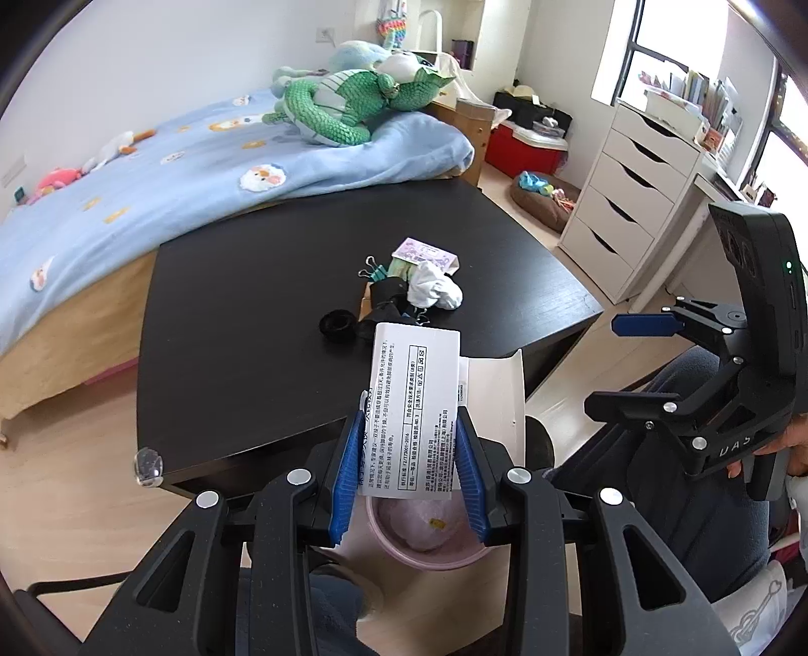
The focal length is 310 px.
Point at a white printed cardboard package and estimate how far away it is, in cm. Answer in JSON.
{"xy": [416, 403], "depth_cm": 11.0}
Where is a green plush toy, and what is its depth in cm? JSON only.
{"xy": [349, 101], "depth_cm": 47.7}
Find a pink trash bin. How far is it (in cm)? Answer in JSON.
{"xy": [424, 535], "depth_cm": 49.2}
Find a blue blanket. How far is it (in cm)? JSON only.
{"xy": [177, 171], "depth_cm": 51.1}
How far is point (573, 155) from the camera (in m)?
1.36
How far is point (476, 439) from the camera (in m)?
0.10
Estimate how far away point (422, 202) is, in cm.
48.6
